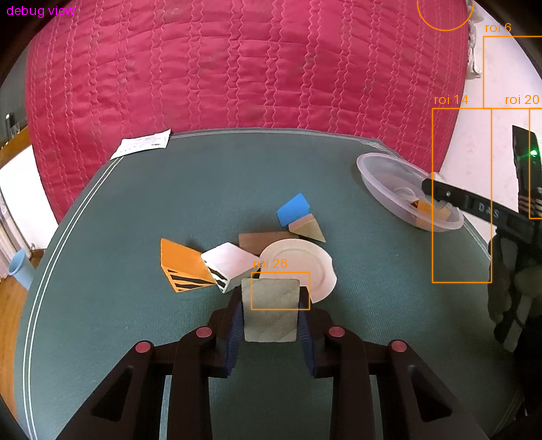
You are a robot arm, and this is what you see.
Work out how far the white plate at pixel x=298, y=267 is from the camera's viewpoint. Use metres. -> Roughly 0.168 metres.
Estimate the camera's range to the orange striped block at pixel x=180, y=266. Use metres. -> It's roughly 0.148 metres from the lens.
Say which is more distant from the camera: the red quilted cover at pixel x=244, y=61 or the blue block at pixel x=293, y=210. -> My answer is the red quilted cover.
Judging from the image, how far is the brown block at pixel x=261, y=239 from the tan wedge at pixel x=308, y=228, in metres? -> 0.047 metres or so.
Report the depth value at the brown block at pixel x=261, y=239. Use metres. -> Looks like 0.198 metres.
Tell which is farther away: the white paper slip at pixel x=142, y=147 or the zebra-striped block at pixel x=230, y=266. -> The white paper slip, it's more distant.
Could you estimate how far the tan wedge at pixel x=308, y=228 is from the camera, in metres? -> The tan wedge at pixel x=308, y=228 sits about 0.199 metres away.
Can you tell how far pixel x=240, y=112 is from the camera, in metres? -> 0.471 metres or so.
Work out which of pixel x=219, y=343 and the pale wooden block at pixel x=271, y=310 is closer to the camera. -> Pixel x=219, y=343, by the look of it.
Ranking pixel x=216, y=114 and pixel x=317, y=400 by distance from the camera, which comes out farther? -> Farther: pixel x=216, y=114
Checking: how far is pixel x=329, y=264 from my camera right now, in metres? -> 0.171 metres from the camera.
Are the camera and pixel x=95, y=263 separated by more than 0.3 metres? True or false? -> False
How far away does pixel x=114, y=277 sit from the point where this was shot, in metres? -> Maybe 0.161 metres.
